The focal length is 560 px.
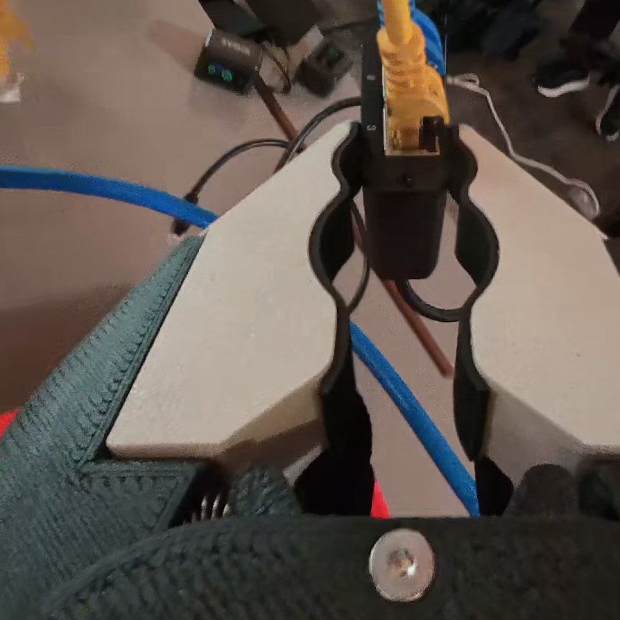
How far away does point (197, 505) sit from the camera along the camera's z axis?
7.0 cm

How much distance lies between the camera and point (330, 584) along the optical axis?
56 mm

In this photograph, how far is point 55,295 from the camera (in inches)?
22.94

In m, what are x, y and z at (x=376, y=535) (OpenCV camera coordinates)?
(0.007, 0.020, 0.058)

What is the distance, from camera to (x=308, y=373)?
0.08 meters

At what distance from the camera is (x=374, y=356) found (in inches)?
12.53

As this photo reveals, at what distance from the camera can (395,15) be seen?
9.6 cm

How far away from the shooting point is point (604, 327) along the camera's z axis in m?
0.07

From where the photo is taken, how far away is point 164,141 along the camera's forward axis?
0.68 metres

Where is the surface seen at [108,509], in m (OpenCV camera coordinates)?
(-0.020, 0.019, 0.069)

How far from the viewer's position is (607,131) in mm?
2283

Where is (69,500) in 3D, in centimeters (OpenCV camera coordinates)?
(-2.4, 1.8, 7.1)
